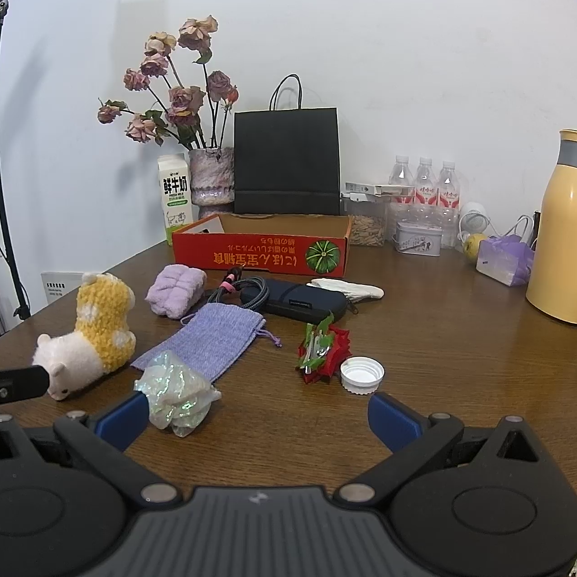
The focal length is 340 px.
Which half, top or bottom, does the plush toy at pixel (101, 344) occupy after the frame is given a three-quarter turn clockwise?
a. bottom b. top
a
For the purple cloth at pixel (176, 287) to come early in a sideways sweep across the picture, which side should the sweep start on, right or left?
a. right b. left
b
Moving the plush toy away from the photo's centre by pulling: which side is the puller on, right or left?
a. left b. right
a
